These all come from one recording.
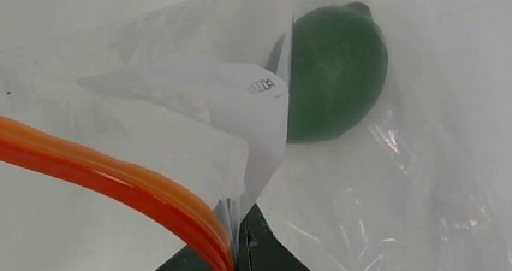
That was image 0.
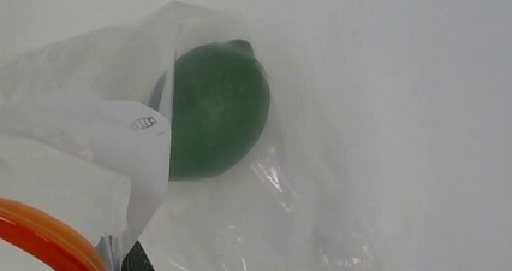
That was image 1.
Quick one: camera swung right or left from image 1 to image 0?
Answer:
left
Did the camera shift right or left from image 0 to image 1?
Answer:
right
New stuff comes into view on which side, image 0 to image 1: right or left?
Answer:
right
